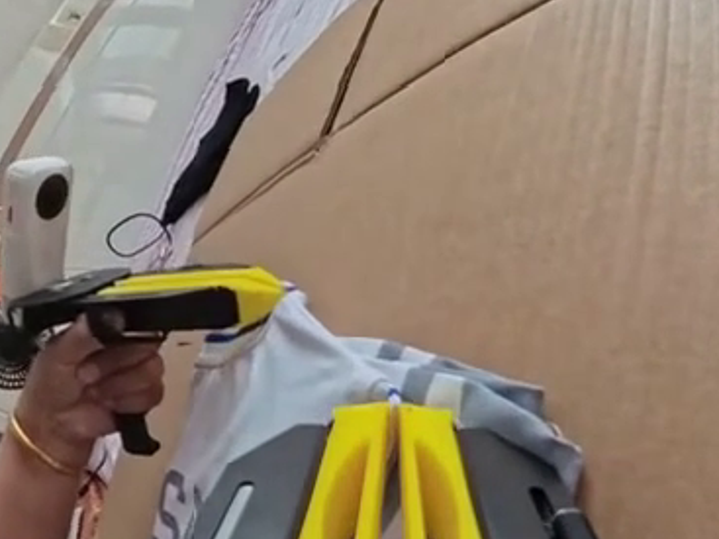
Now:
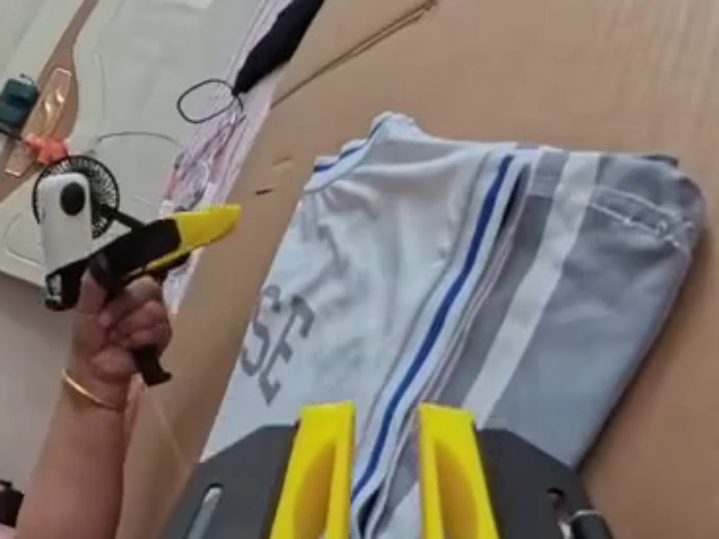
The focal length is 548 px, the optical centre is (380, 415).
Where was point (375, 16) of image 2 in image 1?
[276, 153]
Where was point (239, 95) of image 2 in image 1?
[168, 225]
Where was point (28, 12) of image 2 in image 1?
out of view
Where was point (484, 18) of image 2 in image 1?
[365, 166]
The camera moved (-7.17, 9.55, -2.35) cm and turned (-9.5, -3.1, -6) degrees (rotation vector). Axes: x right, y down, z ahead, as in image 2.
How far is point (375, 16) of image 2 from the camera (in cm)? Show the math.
Match in image 1: (276, 153)
Lens distortion: too large to triangulate
Depth ≈ 83.3 cm
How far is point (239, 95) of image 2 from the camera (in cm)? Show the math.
Match in image 1: (168, 225)
Lens distortion: too large to triangulate
Depth ≈ 169.1 cm
